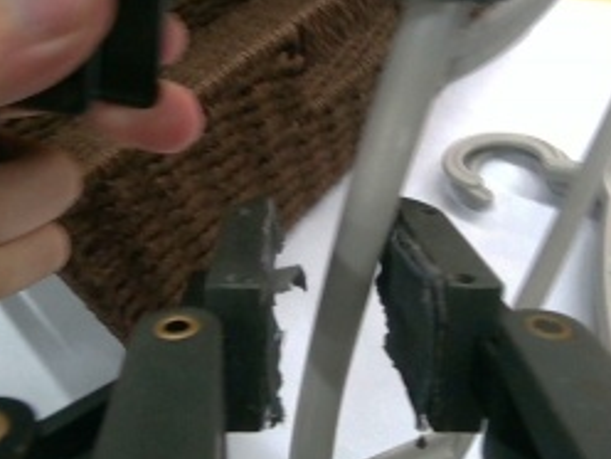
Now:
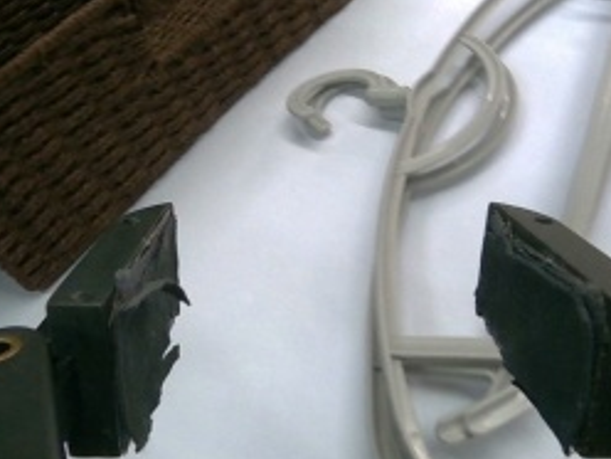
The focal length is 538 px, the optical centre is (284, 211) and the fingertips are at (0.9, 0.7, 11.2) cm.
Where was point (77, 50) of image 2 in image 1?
[239, 94]
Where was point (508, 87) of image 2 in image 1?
out of view
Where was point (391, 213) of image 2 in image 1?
[608, 314]
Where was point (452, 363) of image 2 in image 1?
out of view
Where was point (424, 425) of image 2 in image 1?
out of view
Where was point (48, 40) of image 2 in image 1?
[214, 80]
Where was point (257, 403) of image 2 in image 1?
out of view
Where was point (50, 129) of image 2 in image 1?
[197, 181]
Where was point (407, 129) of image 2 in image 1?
out of view
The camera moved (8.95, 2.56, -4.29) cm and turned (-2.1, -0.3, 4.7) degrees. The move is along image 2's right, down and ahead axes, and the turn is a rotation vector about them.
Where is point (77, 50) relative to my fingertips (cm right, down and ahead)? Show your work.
Same point in image 1: (239, 94)
Lens distortion: small
Corrected for the turn = (239, 94) rotated by (2.1, 0.3, -4.7) degrees = (231, 77)
Parallax in x = 231 - 77 = 154 px
Pixels from centre = 231 - 284 = -53 px
Depth = (focal length * move right - pixels from centre * move ahead) / parallax = (538 * 8.95 - (-53) * (-4.29)) / 154 = (4815.1 - 227.37) / 154 = 4587.73 / 154 = 29.8 cm
Right of the camera: about -11.6 cm
Down from the camera: about -9.0 cm
Offset = (right, down, depth) - fingertips = (-11.6, -9.0, 29.8) - (0.9, 0.7, 11.2) = (-12.5, -9.7, 18.6) cm
If I closed now, would that point be between the fingertips? no
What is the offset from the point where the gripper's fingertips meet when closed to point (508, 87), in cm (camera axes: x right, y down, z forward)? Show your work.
Same point in image 1: out of view, so can't triangulate
Depth: about 31.0 cm
Right of the camera = (x - centre x) * depth / focal length = (508 - 284) * 31.0 / 538 = 12.9 cm
Down from the camera = (y - centre y) * depth / focal length = (87 - 211) * 31.0 / 538 = -7.1 cm
Offset = (right, down, depth) - fingertips = (12.9, -7.1, 31.0) - (0.9, 0.7, 11.2) = (12.0, -7.8, 19.8) cm
If I closed now, would that point be between the fingertips? no
